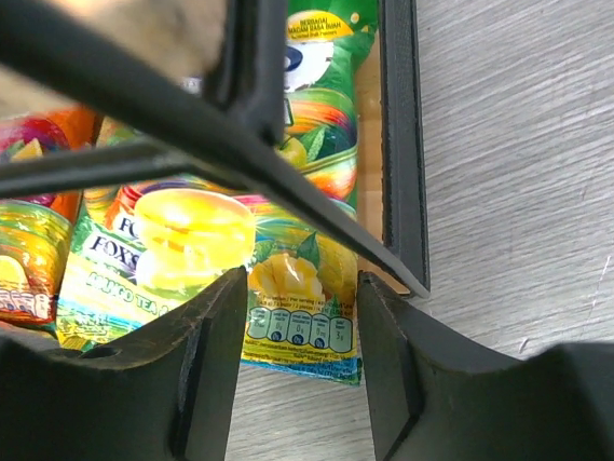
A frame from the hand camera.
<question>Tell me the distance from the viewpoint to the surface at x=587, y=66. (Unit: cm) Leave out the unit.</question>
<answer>17.1</answer>
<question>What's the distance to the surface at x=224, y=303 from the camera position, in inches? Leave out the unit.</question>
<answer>4.4</answer>
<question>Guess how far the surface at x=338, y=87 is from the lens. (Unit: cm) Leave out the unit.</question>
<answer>16.2</answer>
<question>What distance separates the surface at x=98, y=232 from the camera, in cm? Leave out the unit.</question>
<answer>17.8</answer>
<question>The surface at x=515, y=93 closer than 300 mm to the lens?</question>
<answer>Yes</answer>
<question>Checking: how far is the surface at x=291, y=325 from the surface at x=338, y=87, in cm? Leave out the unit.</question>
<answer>9.2</answer>
